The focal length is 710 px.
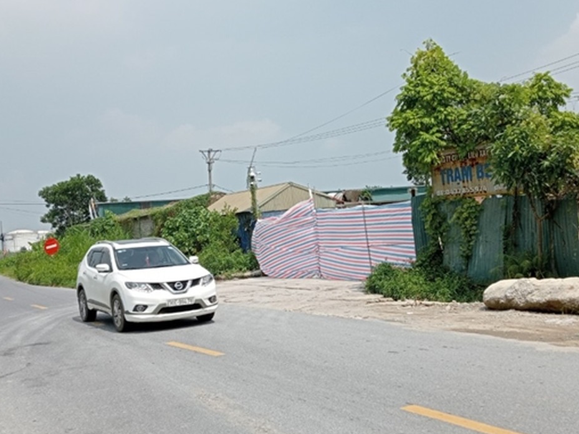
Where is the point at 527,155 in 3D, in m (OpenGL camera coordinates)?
(4.27, 1.11, -12.98)

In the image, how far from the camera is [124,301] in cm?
1242

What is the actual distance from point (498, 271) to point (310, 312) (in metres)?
3.88

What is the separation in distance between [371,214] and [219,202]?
1605 cm

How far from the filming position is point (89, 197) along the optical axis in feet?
241

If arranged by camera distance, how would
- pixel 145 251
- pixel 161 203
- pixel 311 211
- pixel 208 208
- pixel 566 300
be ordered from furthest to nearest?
1. pixel 161 203
2. pixel 208 208
3. pixel 311 211
4. pixel 145 251
5. pixel 566 300

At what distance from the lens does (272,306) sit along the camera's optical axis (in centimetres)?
1622

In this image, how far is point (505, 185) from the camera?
1388cm

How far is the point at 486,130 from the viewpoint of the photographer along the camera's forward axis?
47.8 ft

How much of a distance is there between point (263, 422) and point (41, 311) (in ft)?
46.2

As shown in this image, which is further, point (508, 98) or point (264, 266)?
point (264, 266)

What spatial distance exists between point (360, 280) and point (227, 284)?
5.35 metres

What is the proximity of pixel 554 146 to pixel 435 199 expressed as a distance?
3.96m

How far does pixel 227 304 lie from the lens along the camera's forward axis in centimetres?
1729

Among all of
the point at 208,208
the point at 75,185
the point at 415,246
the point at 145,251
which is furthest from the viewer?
the point at 75,185

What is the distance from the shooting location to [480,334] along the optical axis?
10313mm

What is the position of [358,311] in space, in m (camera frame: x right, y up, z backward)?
(1.36, -1.87, -14.03)

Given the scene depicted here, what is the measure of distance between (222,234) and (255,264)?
2998 millimetres

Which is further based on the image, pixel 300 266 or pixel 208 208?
pixel 208 208

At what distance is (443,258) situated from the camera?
16226mm

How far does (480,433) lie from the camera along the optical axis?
5586 mm

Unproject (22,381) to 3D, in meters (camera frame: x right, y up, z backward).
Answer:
(-3.50, -2.16, -9.11)
